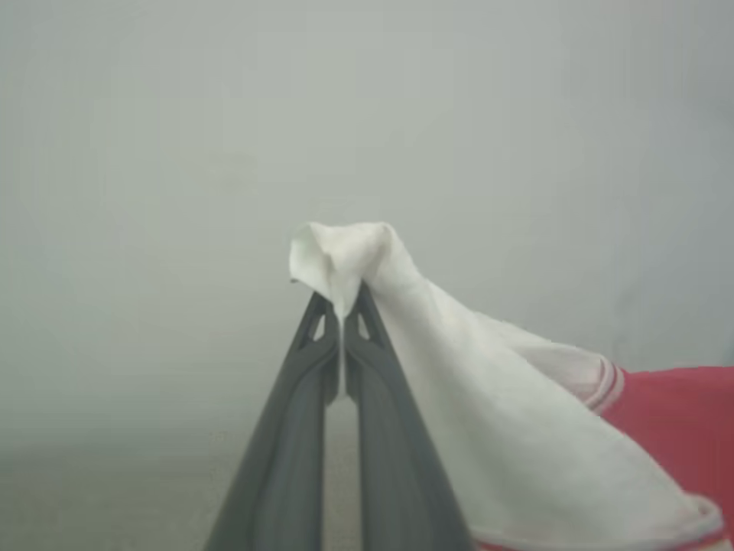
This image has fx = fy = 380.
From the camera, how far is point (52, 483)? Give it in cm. 30.2
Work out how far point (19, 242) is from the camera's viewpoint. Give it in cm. 37.9
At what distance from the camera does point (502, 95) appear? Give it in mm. 482
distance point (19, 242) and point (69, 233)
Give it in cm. 5.3
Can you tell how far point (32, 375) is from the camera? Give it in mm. 428
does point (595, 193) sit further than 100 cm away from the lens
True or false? false
